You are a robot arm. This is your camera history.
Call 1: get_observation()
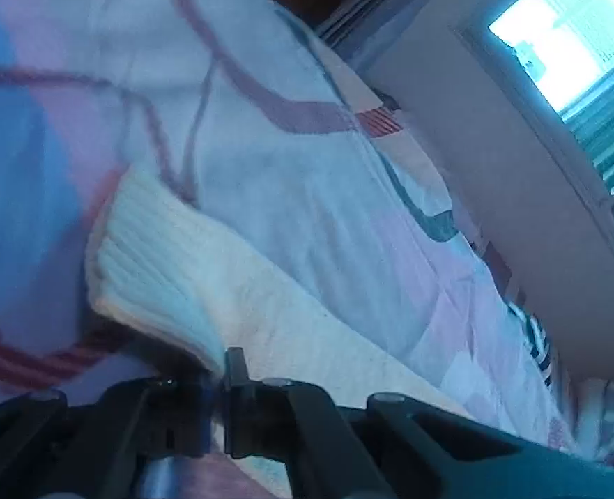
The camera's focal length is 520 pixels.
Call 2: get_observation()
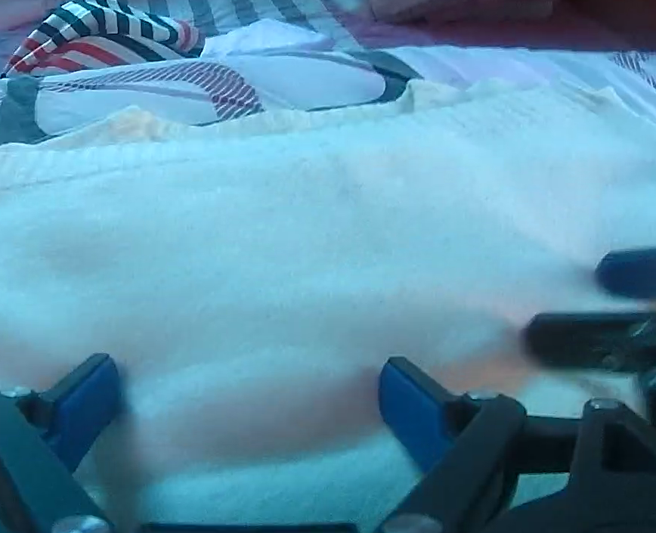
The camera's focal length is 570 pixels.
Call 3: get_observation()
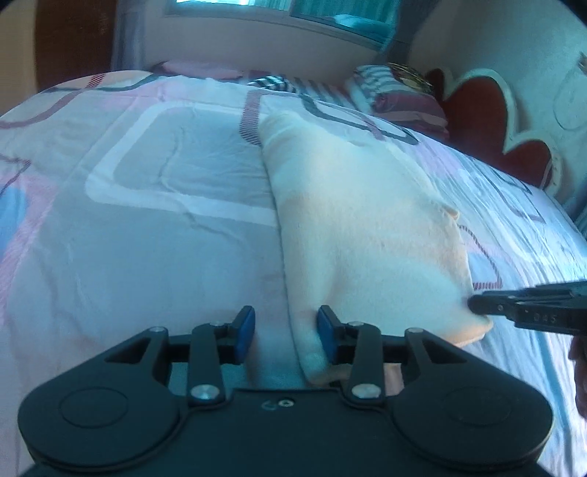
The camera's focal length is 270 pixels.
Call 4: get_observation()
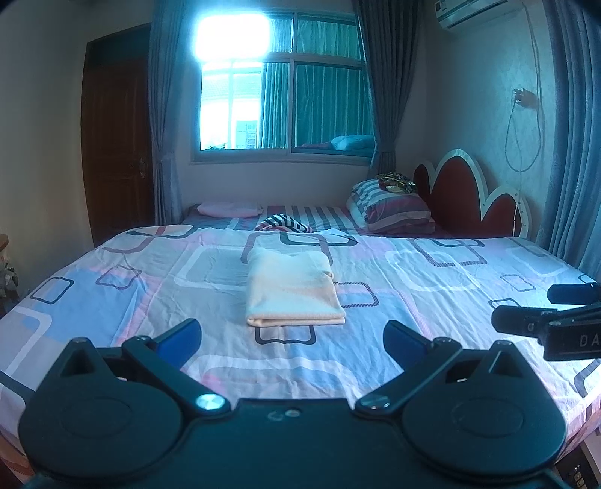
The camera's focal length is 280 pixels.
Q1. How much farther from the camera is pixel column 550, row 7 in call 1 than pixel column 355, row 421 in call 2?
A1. 1.574 m

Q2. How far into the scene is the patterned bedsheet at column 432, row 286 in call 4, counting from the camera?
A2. 0.639 m

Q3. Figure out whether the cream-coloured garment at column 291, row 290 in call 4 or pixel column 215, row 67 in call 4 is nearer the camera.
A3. the cream-coloured garment at column 291, row 290 in call 4

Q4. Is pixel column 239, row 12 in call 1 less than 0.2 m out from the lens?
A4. no

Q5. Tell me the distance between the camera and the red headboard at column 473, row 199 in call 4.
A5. 1.478 m

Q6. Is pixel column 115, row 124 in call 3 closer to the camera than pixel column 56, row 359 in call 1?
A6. no

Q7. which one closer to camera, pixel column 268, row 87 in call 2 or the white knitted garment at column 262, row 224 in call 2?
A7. the white knitted garment at column 262, row 224 in call 2

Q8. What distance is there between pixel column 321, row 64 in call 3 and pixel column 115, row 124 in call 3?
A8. 1.818 m

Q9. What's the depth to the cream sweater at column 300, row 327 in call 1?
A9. 0.192 m

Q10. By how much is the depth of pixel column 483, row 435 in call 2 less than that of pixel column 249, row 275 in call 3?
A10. 0.087 m

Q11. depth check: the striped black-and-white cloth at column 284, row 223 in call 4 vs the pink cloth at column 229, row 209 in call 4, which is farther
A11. the pink cloth

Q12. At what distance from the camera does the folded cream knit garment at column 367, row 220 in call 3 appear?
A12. 0.207 m

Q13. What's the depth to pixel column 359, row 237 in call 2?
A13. 0.209 m

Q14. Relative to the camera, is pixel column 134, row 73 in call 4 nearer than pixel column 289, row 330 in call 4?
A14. no

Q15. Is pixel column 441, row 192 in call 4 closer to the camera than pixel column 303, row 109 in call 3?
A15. no

